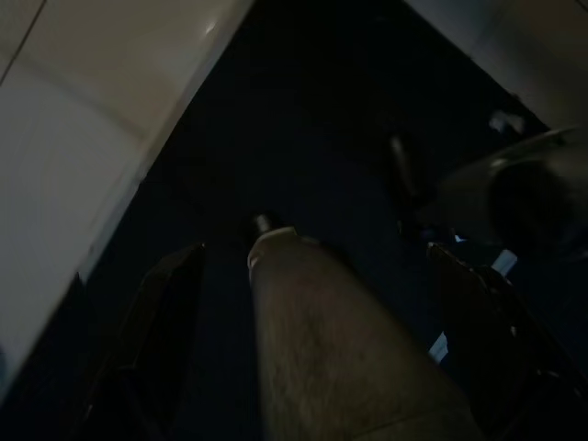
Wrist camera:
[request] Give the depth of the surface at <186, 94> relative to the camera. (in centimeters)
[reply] Approximately 57.8 cm.
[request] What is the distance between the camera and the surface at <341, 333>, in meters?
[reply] It's 0.130 m away.
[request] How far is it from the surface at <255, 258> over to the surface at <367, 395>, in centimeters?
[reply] About 25.2 cm.
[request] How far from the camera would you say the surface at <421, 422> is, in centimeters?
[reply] Close to 9.5 cm.
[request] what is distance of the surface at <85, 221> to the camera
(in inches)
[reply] I'd say 22.5 in.
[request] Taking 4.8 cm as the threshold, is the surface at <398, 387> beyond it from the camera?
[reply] yes
